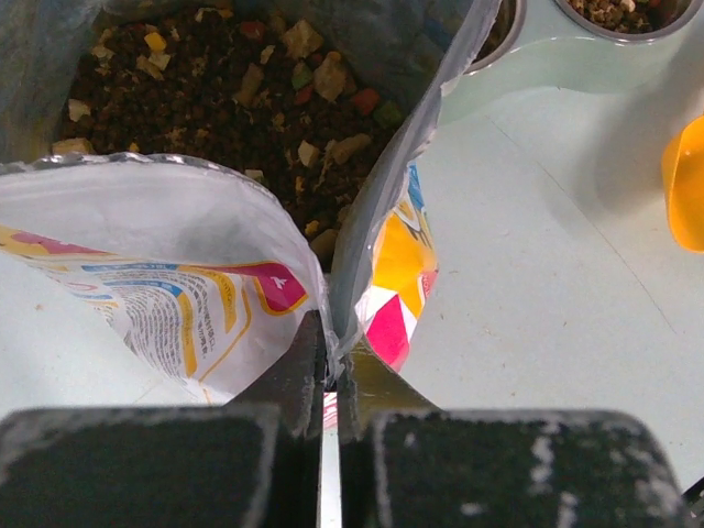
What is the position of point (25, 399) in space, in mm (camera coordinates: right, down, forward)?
(-255, 106, 360)

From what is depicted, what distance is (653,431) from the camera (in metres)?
0.376

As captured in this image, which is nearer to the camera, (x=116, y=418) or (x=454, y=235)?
(x=116, y=418)

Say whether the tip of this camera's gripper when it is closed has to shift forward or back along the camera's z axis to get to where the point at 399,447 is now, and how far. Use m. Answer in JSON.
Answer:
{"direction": "back", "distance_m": 0.116}

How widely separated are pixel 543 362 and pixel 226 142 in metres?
0.293

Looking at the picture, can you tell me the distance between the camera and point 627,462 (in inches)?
1.27

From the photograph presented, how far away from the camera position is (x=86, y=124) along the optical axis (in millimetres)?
283

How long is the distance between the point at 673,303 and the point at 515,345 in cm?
13.9

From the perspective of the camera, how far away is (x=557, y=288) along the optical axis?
1.283 ft

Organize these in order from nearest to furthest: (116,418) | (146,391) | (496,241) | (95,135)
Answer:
1. (116,418)
2. (95,135)
3. (146,391)
4. (496,241)

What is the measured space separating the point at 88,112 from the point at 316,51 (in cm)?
14.5

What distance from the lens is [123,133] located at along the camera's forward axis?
0.285 metres

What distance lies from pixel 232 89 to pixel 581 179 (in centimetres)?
29.5

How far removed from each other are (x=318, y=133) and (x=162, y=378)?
0.741 feet

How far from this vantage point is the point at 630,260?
1.304 feet

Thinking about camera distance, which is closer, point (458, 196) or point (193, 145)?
point (193, 145)

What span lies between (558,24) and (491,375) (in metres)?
0.280

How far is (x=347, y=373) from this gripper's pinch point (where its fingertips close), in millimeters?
54

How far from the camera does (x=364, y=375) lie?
92 mm

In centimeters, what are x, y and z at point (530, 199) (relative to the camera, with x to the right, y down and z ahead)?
(15.0, -5.4, 40.2)

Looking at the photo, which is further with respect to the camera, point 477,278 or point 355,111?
point 477,278

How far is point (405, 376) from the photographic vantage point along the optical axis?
0.375 meters

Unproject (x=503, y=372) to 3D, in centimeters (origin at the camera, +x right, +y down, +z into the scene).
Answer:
(12.0, 8.6, 37.9)

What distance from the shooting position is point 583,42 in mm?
370

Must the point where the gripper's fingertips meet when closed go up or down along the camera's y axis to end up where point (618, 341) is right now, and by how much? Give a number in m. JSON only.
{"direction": "down", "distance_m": 0.045}

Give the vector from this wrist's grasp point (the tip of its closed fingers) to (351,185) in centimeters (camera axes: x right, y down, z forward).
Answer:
(0.5, -6.5, 13.5)

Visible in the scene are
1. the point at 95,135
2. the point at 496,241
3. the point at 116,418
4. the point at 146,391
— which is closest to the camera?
the point at 116,418
